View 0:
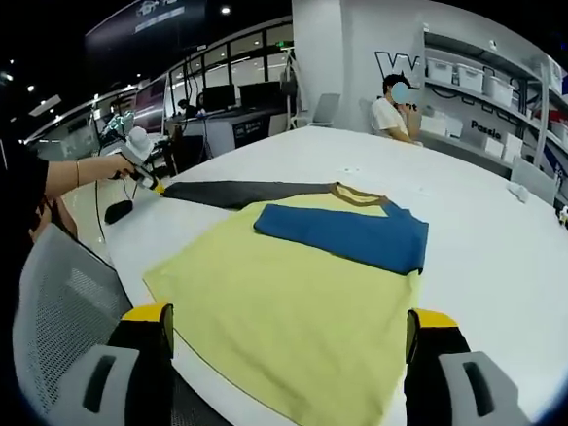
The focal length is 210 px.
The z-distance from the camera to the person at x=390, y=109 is 126.8 cm.
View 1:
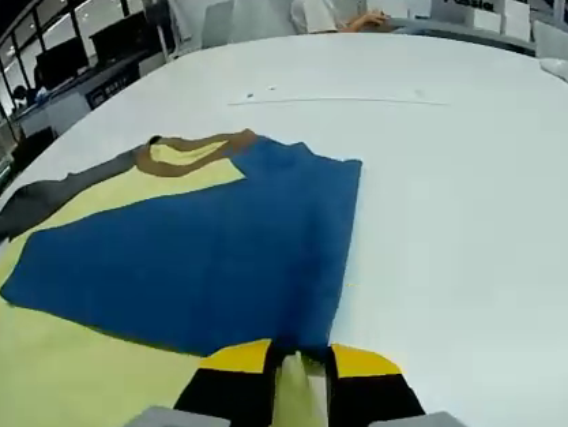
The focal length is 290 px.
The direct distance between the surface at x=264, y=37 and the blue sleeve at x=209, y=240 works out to 255.5 cm.
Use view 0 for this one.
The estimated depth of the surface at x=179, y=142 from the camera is 244.3 cm.
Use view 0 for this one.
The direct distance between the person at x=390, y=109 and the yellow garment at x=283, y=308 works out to 160.3 cm.
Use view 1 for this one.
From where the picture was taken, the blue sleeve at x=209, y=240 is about 17.2 cm away.
